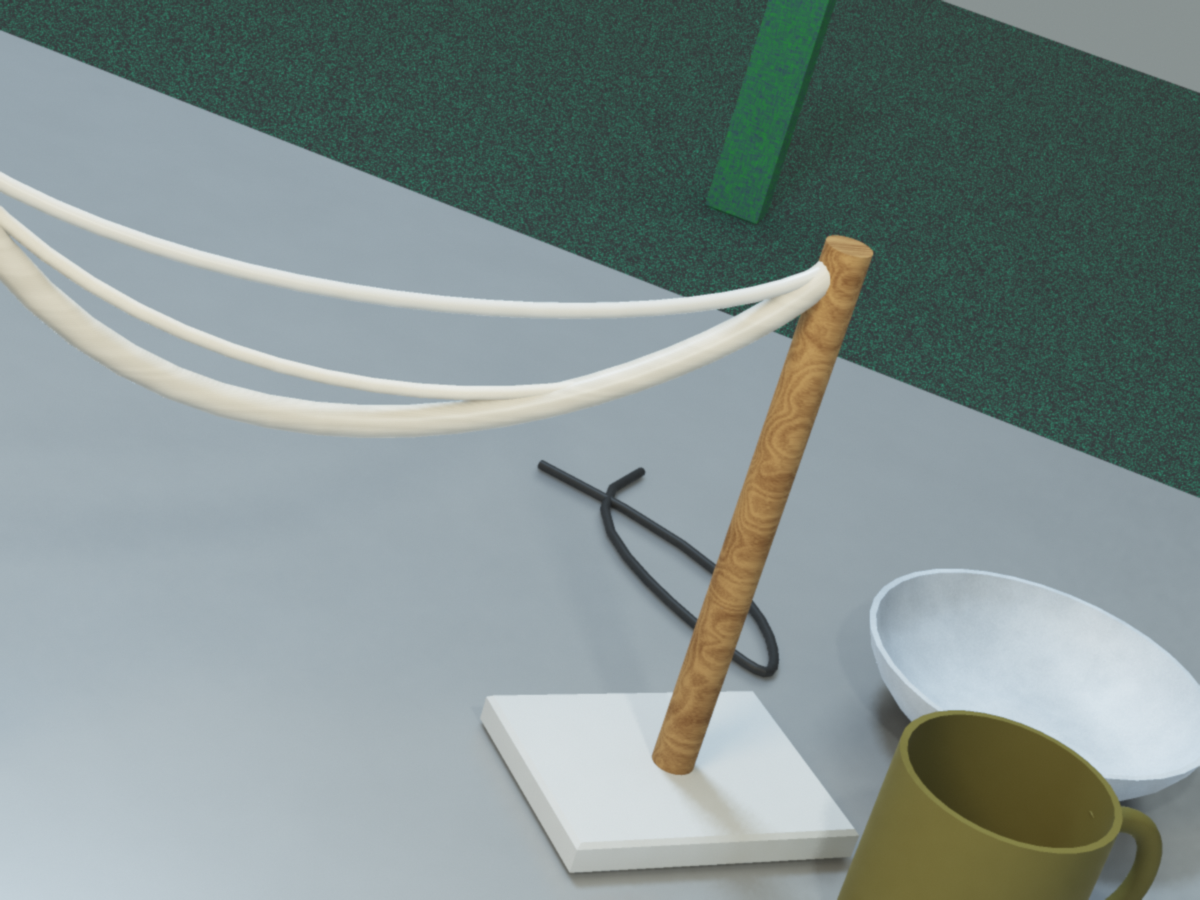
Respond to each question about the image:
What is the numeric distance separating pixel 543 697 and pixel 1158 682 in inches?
12.34

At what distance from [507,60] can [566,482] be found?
10.392 feet

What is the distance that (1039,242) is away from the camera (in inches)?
164.42

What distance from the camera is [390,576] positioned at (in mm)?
1071

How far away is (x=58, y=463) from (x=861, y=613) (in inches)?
15.40

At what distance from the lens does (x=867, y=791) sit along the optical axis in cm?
102.0

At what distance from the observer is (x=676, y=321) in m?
1.42

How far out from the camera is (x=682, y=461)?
1.25 meters

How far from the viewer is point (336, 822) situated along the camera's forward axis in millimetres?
901

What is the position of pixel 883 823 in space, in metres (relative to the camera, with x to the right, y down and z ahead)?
(0.106, 0.140, 0.884)

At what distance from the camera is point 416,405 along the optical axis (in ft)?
2.73

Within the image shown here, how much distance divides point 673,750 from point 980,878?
15.4 cm

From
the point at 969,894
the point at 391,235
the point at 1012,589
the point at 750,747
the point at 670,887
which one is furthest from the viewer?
the point at 391,235

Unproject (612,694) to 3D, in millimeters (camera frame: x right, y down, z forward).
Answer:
(5, 104, 1005)

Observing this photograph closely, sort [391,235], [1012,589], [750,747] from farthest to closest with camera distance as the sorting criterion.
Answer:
[391,235] → [1012,589] → [750,747]

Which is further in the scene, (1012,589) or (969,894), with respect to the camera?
(1012,589)

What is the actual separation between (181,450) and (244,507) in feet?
0.17

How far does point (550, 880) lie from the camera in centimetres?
90.5

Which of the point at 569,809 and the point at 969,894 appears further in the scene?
the point at 569,809

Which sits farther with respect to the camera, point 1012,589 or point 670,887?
point 1012,589

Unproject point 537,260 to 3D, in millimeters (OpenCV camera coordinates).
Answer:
(-38, -116, 1445)

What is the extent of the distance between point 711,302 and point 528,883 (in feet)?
0.77

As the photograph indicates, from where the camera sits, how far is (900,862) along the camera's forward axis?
87.3cm
